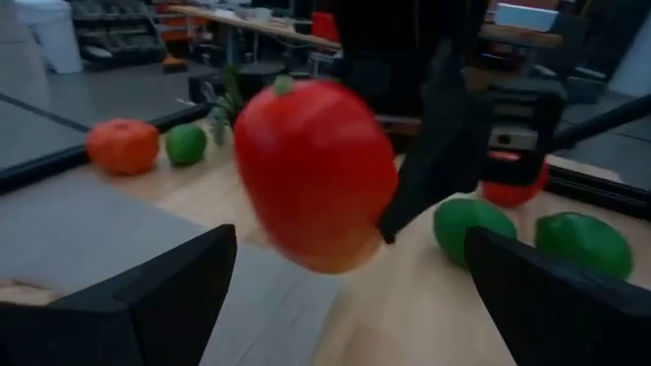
What's the depth of the red fruit at (315, 154) in this frame, in cm? Use a full sentence.
Relative to the camera, the red fruit at (315, 154) sits at a depth of 10.6 centimeters.
What's the minimum gripper opening that fits around the red fruit at (315, 154), in cm? Use a full sentence.
The true width of the red fruit at (315, 154) is 5.6 centimeters.
